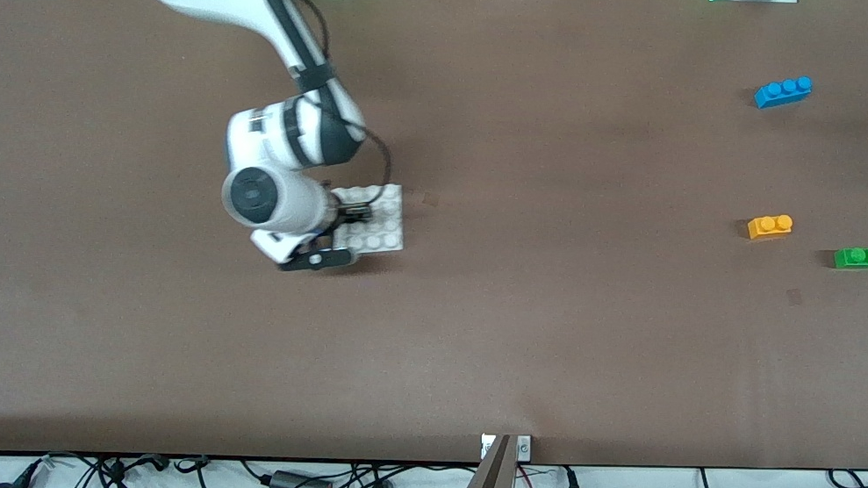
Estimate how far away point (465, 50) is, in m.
1.218
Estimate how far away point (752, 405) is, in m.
0.981
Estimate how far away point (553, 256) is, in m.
1.076
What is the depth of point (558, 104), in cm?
117.7
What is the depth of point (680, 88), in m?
1.188
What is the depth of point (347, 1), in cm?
125.9
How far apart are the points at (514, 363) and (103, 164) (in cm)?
90.2
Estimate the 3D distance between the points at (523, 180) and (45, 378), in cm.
91.8
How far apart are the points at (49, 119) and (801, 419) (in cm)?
155.1
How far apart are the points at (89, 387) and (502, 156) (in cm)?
83.7
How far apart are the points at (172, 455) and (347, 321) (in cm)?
35.2
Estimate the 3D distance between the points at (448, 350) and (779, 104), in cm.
81.5
